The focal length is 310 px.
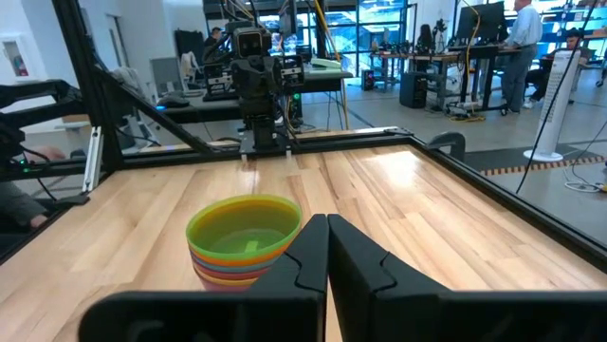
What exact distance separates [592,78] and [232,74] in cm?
664.6

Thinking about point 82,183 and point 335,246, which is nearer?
point 335,246

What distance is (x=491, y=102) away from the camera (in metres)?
4.151

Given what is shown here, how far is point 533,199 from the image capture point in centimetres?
206.7

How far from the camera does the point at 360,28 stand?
4725 mm

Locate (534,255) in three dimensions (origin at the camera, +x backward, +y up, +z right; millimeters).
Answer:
(-368, -98, 281)

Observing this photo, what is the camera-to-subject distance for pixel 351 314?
7.5cm

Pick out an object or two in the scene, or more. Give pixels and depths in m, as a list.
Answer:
- person (522, 19): 3.411 m

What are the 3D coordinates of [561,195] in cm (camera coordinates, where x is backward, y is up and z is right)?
(-209.5, -14.7, 179.1)

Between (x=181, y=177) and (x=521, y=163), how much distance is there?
275.4 cm

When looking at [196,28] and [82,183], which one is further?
[196,28]

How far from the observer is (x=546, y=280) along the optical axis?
0.329 metres

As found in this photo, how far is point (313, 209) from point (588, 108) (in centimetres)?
500.3

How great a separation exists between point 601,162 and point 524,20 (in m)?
1.842

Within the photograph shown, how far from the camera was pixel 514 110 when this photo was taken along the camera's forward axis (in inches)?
154.20

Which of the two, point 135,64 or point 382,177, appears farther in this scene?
point 135,64

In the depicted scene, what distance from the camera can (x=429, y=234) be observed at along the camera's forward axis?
418 millimetres

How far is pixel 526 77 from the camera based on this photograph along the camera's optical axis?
3.887m
